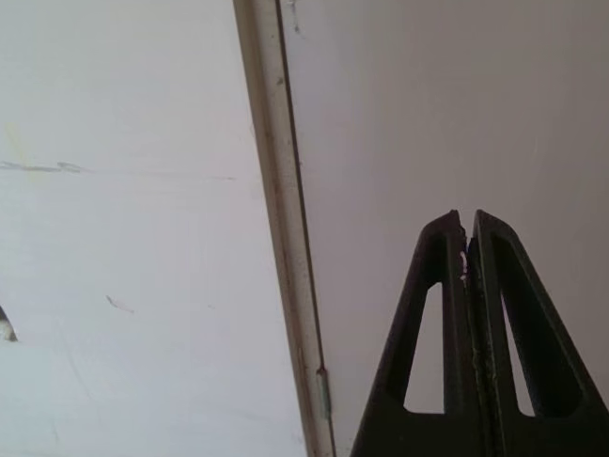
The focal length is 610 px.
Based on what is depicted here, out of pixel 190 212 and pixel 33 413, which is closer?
pixel 190 212

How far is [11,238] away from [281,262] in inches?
13.85

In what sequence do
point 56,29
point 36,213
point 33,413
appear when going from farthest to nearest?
1. point 33,413
2. point 36,213
3. point 56,29

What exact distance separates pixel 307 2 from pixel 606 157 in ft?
1.131

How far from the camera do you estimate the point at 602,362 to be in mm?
769

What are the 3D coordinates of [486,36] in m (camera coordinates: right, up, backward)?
(0.176, 0.186, -0.581)

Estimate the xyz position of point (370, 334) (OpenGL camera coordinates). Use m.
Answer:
(0.094, -0.147, -0.845)

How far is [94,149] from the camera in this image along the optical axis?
0.745 m

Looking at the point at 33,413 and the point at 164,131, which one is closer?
the point at 164,131

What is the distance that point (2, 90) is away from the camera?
2.399 feet

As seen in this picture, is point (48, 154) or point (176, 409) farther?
point (176, 409)

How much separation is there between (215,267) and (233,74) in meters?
0.261

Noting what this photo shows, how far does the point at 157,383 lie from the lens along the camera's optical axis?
3.188ft

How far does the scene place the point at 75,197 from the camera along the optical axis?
0.795 m

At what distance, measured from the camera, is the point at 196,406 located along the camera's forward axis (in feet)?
3.235

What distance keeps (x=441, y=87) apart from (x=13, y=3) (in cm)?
42.8

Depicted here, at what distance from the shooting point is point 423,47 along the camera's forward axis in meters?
0.606

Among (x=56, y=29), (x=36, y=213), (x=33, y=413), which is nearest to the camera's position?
(x=56, y=29)

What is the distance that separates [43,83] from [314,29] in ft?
0.975

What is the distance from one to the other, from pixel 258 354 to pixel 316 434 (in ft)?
0.696

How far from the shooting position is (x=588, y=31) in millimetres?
551

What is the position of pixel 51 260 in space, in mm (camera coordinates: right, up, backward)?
(-325, -45, -869)

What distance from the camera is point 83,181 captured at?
2.547 ft
